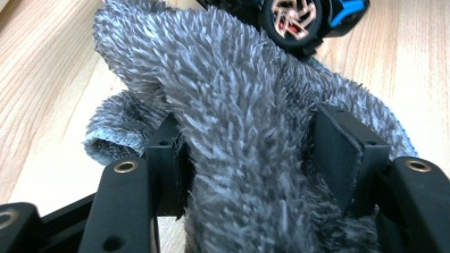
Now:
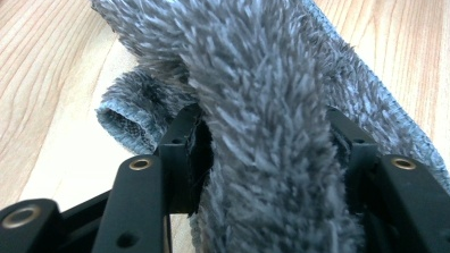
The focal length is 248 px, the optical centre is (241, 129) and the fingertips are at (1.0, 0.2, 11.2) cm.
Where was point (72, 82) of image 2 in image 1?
[43, 131]
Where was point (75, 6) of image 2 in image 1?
[51, 58]
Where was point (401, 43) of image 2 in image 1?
[357, 75]
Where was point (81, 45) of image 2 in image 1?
[54, 96]
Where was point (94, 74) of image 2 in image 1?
[64, 123]
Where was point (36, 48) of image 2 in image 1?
[13, 100]
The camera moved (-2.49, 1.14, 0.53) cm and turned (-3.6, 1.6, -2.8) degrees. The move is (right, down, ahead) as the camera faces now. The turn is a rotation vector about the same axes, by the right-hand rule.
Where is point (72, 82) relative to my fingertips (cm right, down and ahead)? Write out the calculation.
Same point in image 1: (43, 131)
Lens distortion: small
With the camera's turn undone = (43, 131) rotated by (3.6, -1.6, 2.8) degrees = (31, 105)
Parallax in x = 31 - 72 = -41 px
Pixels from centre = 31 - 241 = -210 px
Depth = (focal length * move right - pixels from centre * move ahead) / parallax = (248 * (-2.49) - (-210) * 0.53) / (-41) = (-617.52 - (-111.3)) / (-41) = -506.22 / (-41) = 12.3 cm
Right of the camera ~ -8.5 cm
Down from the camera ~ -2.4 cm
From the fingertips = (right, down, depth) - fingertips = (-8.5, -2.4, 12.3) - (1.0, 0.2, 11.2) = (-9.5, -2.6, 1.1) cm
Between the fingers? no
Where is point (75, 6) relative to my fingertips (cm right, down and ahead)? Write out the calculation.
Same point in image 1: (51, 58)
Lens distortion: small
With the camera's turn undone = (51, 58) rotated by (3.6, -1.6, 2.8) degrees = (40, 29)
Parallax in x = 40 - 75 = -35 px
Pixels from centre = 40 - 241 = -201 px
Depth = (focal length * move right - pixels from centre * move ahead) / parallax = (248 * (-2.49) - (-201) * 0.53) / (-35) = (-617.52 - (-106.53)) / (-35) = -510.99 / (-35) = 14.6 cm
Right of the camera ~ -9.9 cm
Down from the camera ~ -7.4 cm
From the fingertips = (right, down, depth) - fingertips = (-9.9, -7.4, 14.6) - (1.0, 0.2, 11.2) = (-10.9, -7.6, 3.4) cm
Between the fingers? no
